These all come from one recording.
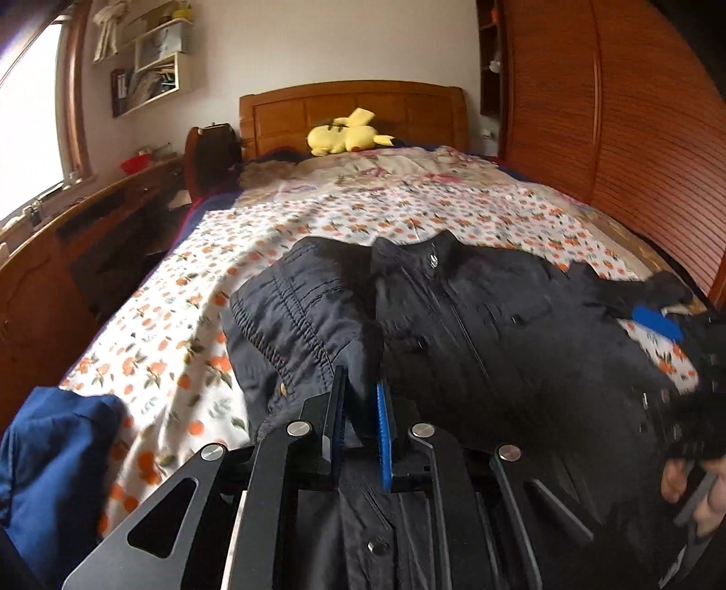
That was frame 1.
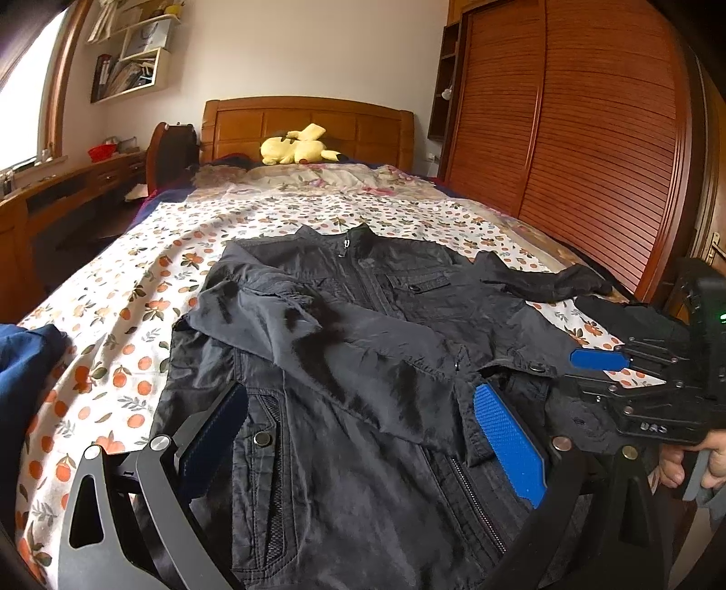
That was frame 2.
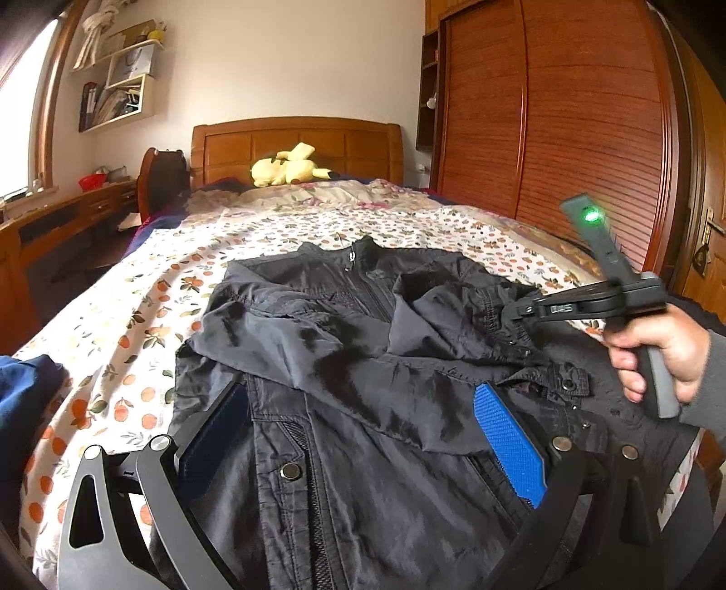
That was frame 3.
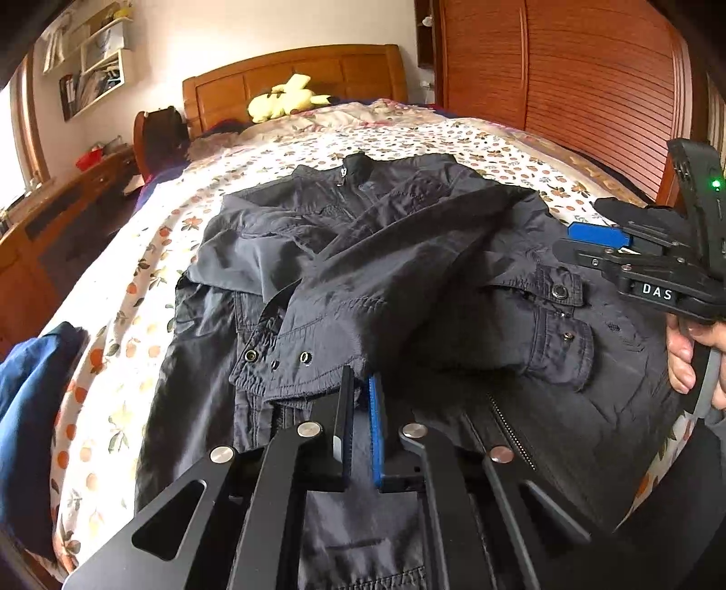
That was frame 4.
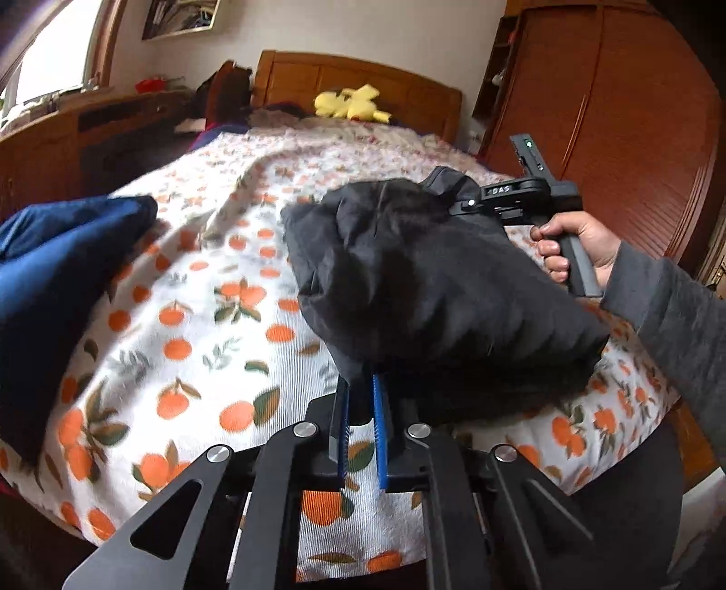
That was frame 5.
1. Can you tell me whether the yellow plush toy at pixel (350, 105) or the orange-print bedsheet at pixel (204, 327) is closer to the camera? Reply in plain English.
Between the yellow plush toy at pixel (350, 105) and the orange-print bedsheet at pixel (204, 327), the lens is nearest to the orange-print bedsheet.
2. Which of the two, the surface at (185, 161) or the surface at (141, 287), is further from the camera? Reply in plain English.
Of the surface at (185, 161) and the surface at (141, 287), the one farther from the camera is the surface at (185, 161).
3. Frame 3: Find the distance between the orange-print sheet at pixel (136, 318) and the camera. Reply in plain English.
The camera is separated from the orange-print sheet at pixel (136, 318) by 31.1 cm.
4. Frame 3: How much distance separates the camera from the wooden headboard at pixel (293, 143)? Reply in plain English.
The wooden headboard at pixel (293, 143) is at a depth of 159.8 cm.
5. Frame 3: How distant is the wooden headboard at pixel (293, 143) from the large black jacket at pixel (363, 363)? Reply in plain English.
In the real scene, the large black jacket at pixel (363, 363) and the wooden headboard at pixel (293, 143) are separated by 180.3 cm, point to point.
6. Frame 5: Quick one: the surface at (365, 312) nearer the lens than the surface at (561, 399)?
Yes
